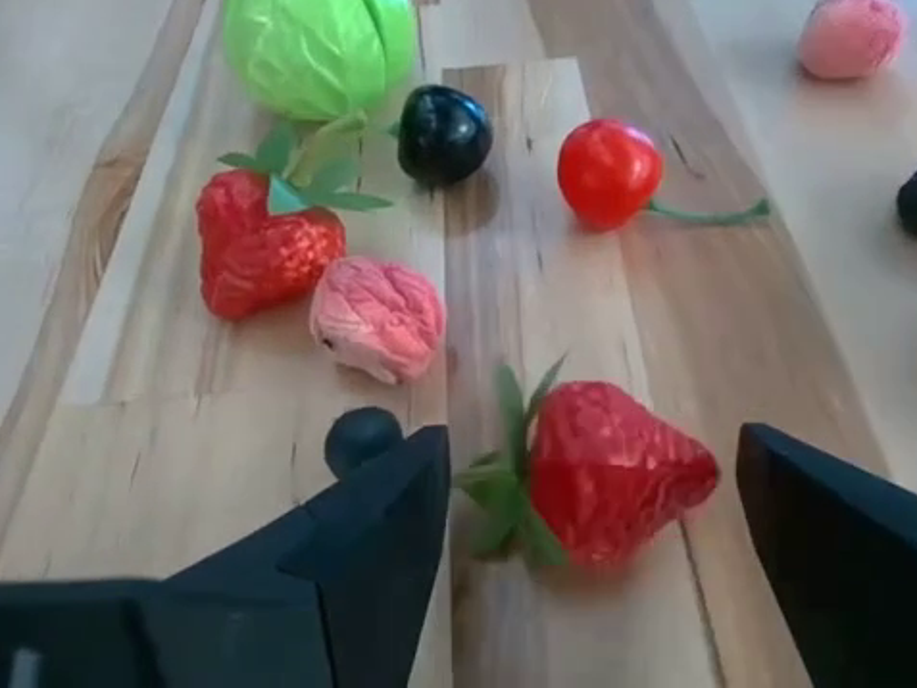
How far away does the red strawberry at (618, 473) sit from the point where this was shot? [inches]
3.9in.

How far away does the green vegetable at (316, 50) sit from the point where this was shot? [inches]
6.3in.

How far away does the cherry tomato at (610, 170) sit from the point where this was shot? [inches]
5.8in.

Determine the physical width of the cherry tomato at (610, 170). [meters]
0.025m.

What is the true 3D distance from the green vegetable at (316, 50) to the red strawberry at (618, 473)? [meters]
0.132m.

